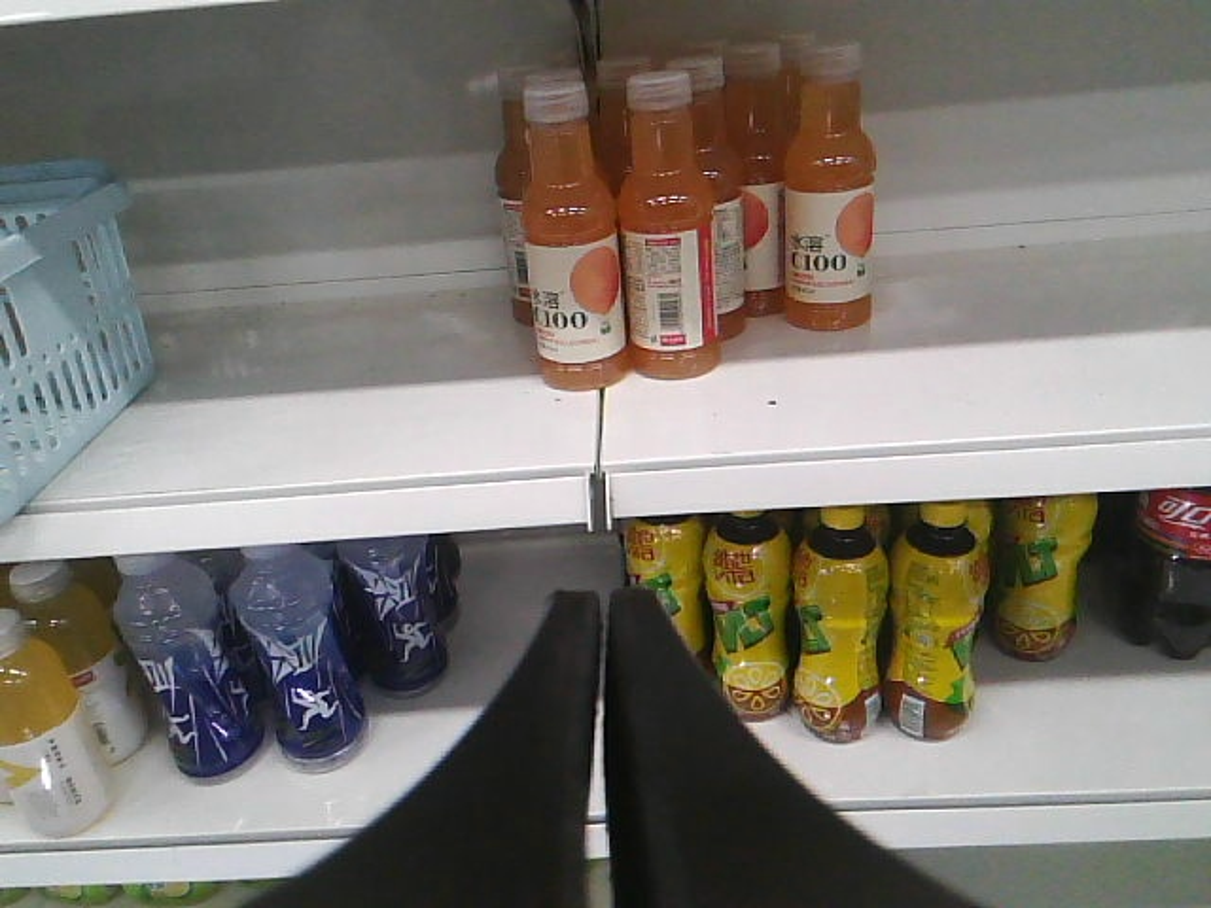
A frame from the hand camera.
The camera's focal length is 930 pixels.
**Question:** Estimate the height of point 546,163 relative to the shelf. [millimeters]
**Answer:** 154

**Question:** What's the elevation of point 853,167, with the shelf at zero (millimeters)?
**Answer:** 117

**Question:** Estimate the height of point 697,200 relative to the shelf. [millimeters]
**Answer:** 121

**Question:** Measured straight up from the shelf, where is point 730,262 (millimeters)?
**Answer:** 60

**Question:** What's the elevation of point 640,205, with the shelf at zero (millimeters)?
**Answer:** 122

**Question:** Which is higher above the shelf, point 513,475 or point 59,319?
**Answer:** point 59,319

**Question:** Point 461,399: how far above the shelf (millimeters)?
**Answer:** 0

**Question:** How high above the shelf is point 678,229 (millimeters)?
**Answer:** 107

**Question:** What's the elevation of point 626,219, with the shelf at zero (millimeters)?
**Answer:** 113

